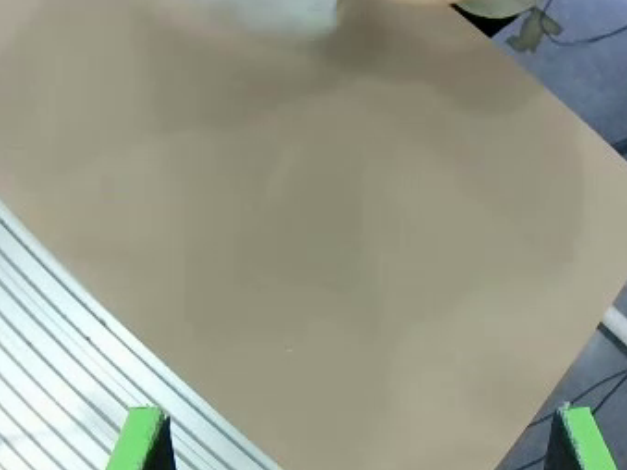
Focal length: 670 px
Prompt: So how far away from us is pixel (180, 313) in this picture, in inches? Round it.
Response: 29 in

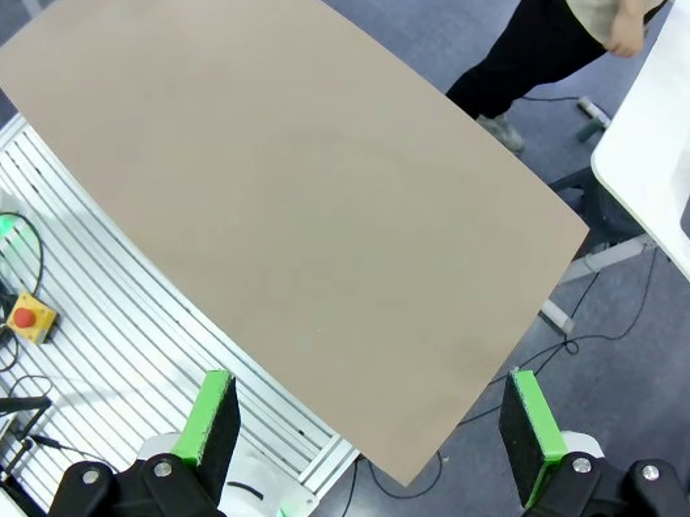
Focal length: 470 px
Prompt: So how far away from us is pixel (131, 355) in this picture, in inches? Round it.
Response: 32 in

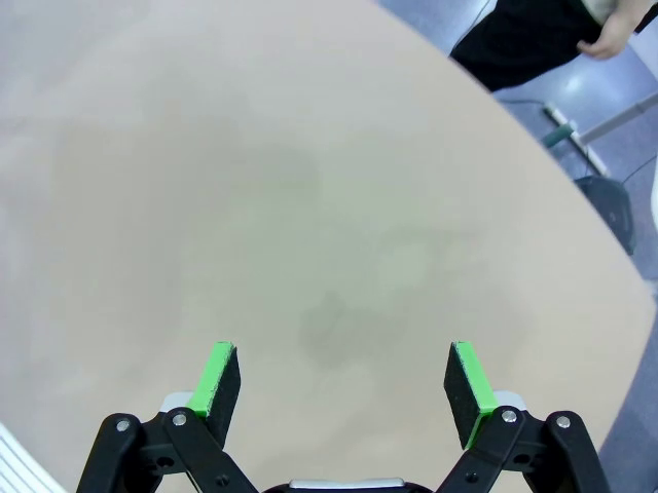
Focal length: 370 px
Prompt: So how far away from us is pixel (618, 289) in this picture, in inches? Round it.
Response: 15 in

